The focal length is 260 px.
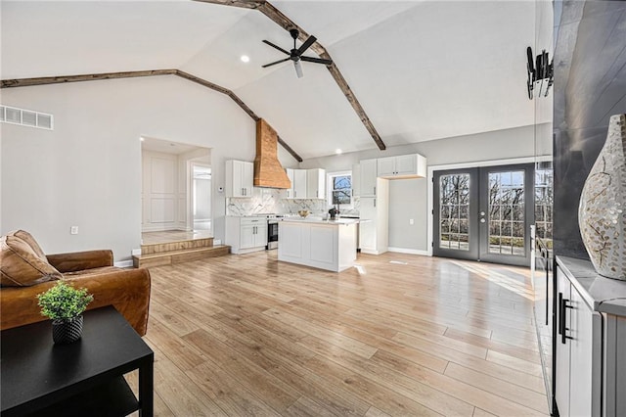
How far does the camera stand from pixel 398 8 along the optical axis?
12.5ft

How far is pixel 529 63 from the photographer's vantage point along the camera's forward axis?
3.03 m

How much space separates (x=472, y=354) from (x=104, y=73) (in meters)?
6.73

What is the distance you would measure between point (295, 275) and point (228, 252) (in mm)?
2785

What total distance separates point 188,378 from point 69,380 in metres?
0.94

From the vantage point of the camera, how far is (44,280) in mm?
1748

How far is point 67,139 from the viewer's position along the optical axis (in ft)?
15.1

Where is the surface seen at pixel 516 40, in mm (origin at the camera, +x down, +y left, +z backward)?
(-2384, -2899, -3748)

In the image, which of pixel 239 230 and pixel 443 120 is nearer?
pixel 443 120

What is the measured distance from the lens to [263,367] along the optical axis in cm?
200

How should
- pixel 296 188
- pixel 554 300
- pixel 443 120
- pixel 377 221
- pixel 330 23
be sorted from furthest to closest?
1. pixel 296 188
2. pixel 377 221
3. pixel 443 120
4. pixel 330 23
5. pixel 554 300

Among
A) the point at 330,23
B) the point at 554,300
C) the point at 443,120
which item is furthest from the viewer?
the point at 443,120

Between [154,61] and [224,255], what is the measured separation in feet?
13.8

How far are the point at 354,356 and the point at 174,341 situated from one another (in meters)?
1.61

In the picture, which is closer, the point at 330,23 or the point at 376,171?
the point at 330,23

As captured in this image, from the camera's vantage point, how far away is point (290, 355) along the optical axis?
84.7 inches

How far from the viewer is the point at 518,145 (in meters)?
5.20

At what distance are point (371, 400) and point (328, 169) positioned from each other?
23.3 ft

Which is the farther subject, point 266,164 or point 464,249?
point 266,164

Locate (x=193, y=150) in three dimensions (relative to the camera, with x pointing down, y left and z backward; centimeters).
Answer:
(-178, 366, -806)

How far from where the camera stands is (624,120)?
907mm

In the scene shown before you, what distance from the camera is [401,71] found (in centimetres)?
483

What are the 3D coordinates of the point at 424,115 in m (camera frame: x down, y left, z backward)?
(-1.98, -2.35, -5.59)
